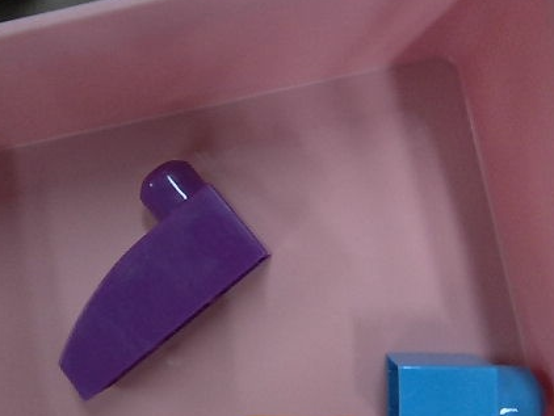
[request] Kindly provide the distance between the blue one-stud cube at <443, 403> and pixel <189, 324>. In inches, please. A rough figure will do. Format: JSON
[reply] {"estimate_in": 4}
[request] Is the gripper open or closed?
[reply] No gripper is visible
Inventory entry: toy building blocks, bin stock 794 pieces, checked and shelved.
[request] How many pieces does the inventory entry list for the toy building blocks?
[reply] The entry lists 794 pieces.
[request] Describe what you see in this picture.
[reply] The photo looks down into a pink bin with a smooth floor and raised walls. A purple block with one curved side and a single rounded stud lies on the floor, and part of a blue block with a rounded stud shows at the lower right.
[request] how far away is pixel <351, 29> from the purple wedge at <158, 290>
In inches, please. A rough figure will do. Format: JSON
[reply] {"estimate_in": 5}
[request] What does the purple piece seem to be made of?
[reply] Smooth, hard plastic
